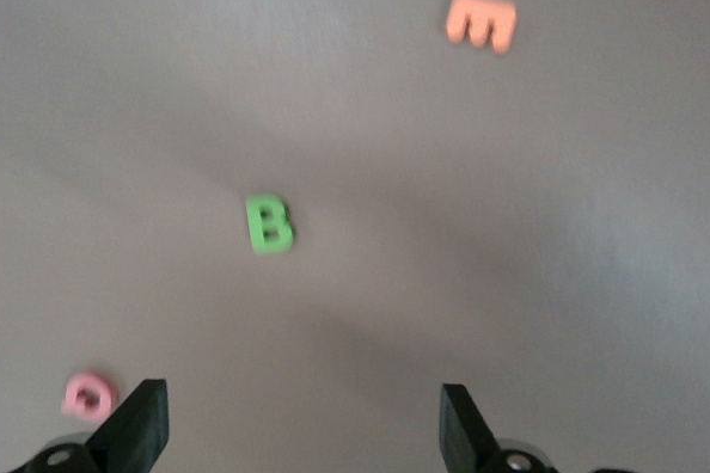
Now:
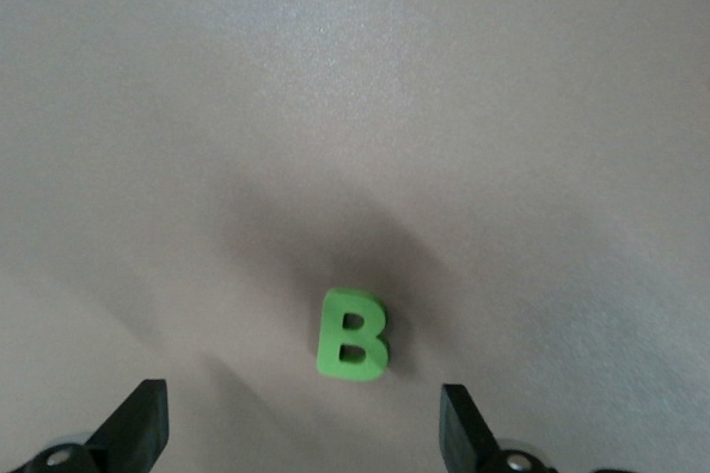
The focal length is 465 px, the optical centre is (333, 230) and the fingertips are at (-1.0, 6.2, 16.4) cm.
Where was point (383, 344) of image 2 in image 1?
[287, 223]
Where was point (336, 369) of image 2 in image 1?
[263, 246]
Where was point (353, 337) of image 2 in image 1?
[268, 223]
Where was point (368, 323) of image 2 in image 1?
[275, 211]
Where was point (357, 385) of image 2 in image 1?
[282, 256]
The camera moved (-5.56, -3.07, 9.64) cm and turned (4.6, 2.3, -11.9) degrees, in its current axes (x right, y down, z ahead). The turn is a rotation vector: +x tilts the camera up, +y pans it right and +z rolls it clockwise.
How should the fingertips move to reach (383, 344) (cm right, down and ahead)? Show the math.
Same point in image 1: (287, 223)
Lens distortion: small
Corrected for the turn = (287, 223) rotated by (-4.6, -2.3, 11.9) degrees = (267, 249)
Disparity in x = 267 - 383 = -116 px
Pixels from centre = 267 - 333 = -66 px
Depth = (focal length * move right - pixels from centre * move ahead) / disparity = (465 * (-5.56) - (-66) * 9.64) / (-116) = (-2585.4 - (-636.24)) / (-116) = -1949.16 / (-116) = 16.8 cm
Right of the camera = (x - centre x) * depth / focal length = (383 - 333) * 16.8 / 465 = 1.8 cm
Down from the camera = (y - centre y) * depth / focal length = (344 - 230) * 16.8 / 465 = 4.1 cm
Offset = (right, down, depth) - fingertips = (1.8, 4.1, 16.8) - (-1.0, 6.2, 16.4) = (2.8, -2.1, 0.4) cm
Between the fingers? no
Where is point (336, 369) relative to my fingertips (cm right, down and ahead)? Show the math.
Same point in image 1: (263, 246)
Lens distortion: small
Corrected for the turn = (263, 246) rotated by (-4.6, -2.3, 11.9) degrees = (238, 267)
Disparity in y = 267 - 369 = -102 px
Pixels from centre = 267 - 230 = 37 px
Depth = (focal length * move down - pixels from centre * move ahead) / disparity = (465 * (-3.07) - 37 * 9.64) / (-102) = (-1427.55 - 356.68) / (-102) = -1784.23 / (-102) = 17.5 cm
Right of the camera = (x - centre x) * depth / focal length = (336 - 333) * 17.5 / 465 = 0.1 cm
Down from the camera = (y - centre y) * depth / focal length = (369 - 230) * 17.5 / 465 = 5.2 cm
Offset = (right, down, depth) - fingertips = (0.1, 5.2, 17.5) - (-1.0, 6.2, 16.4) = (1.1, -1.0, 1.1) cm
Between the fingers? maybe
